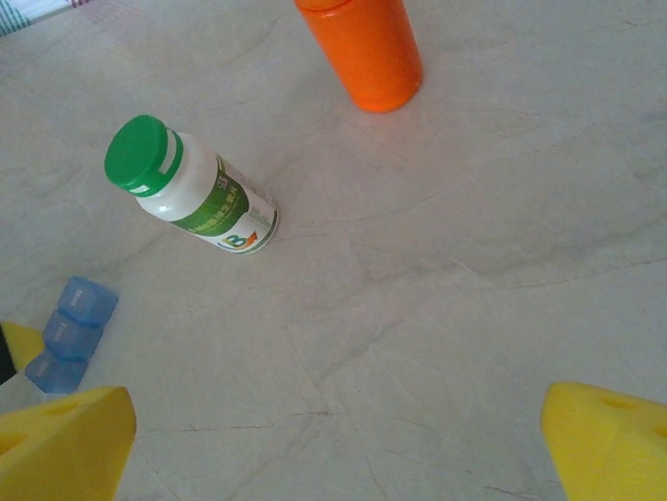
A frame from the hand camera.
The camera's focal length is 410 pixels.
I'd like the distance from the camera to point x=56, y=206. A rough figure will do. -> 41 cm
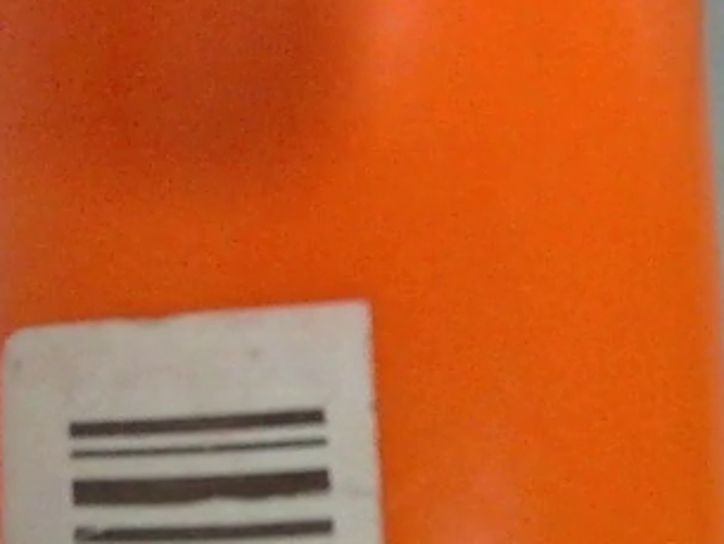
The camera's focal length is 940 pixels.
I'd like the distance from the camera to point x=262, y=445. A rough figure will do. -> 5 cm
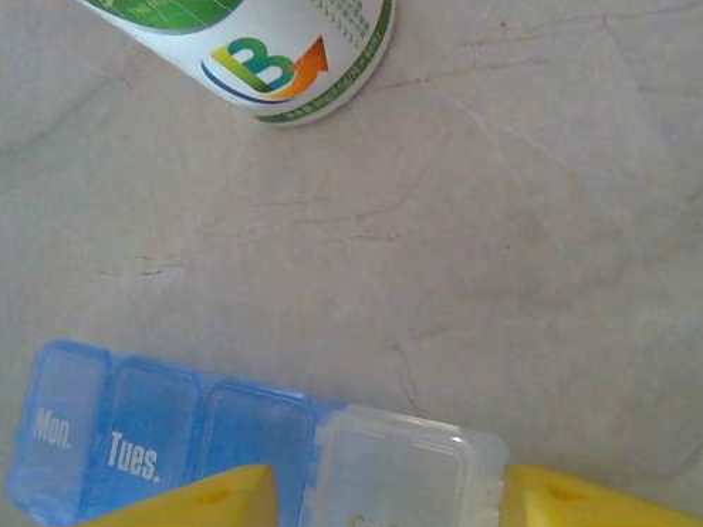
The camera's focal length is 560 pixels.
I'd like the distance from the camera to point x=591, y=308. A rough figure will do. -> 10 cm
